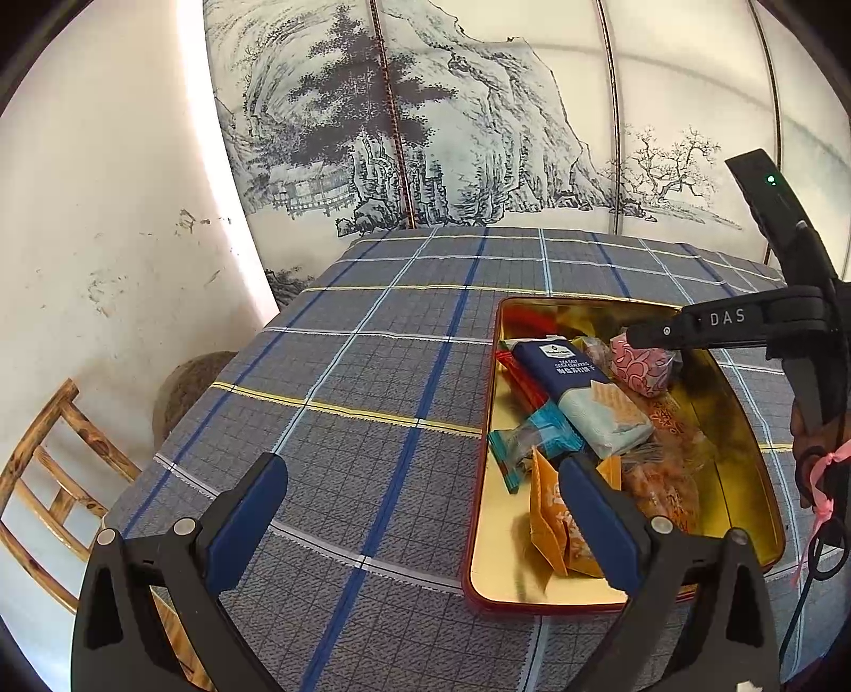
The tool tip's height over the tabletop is 7.7 cm.
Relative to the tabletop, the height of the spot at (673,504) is 3.1 cm.
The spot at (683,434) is 2.0 cm above the tabletop.
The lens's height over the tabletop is 18.4 cm.
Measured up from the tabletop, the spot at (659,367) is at 4.6 cm.
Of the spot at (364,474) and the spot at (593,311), the spot at (364,474) is lower.
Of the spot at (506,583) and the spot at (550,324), the spot at (506,583) is lower.
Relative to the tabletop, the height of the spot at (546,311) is 3.8 cm.
